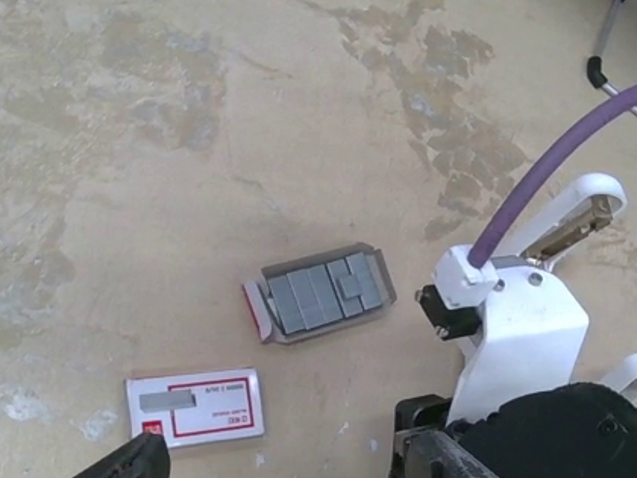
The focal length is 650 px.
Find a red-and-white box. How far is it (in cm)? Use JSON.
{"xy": [193, 407], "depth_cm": 33.7}
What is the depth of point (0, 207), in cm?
33.2
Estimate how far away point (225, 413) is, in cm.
34.2
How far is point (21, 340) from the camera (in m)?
0.325
